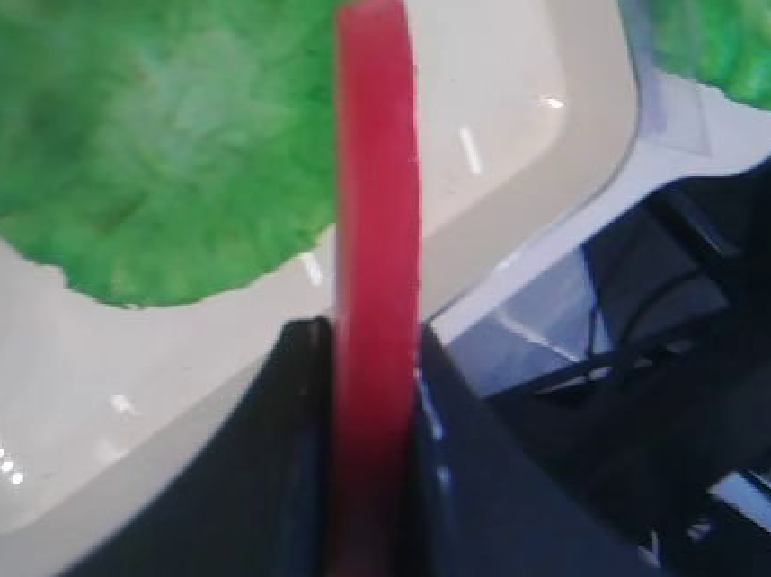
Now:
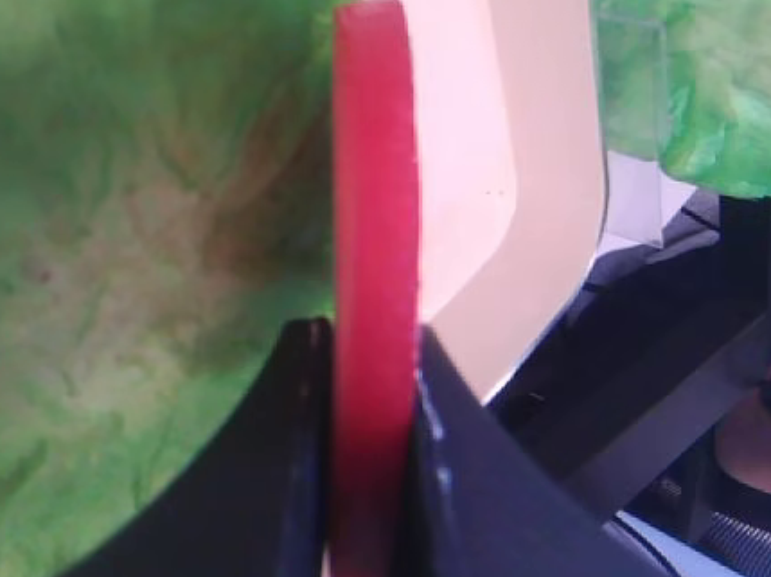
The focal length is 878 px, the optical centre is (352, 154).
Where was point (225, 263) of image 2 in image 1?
[272, 94]
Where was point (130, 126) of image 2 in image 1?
out of view
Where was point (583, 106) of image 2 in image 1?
[607, 20]
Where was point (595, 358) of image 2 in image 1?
[731, 312]
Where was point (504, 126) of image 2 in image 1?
[550, 41]
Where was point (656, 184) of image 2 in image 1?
[699, 99]
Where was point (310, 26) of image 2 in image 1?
out of view
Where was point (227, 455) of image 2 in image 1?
on the gripper
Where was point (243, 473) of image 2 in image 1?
on the gripper
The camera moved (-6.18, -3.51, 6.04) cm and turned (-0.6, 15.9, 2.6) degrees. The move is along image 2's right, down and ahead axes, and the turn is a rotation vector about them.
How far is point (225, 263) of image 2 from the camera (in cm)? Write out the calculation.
Same point in image 1: (272, 94)
Lens distortion: small
With the camera's turn undone = (272, 94) rotated by (0.6, -15.9, -2.6) degrees = (10, 90)
Shift in x = 10 - 225 = -215 px
Pixels from centre = 10 - 352 = -342 px
Depth = (focal length * move right - pixels from centre * move ahead) / shift = (878 * (-6.18) - (-342) * 6.04) / (-215) = (-5426.04 - (-2065.68)) / (-215) = -3360.36 / (-215) = 15.6 cm
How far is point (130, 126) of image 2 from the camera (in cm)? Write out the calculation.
Same point in image 1: out of view, so can't triangulate
Depth by eye ≈ 13.5 cm
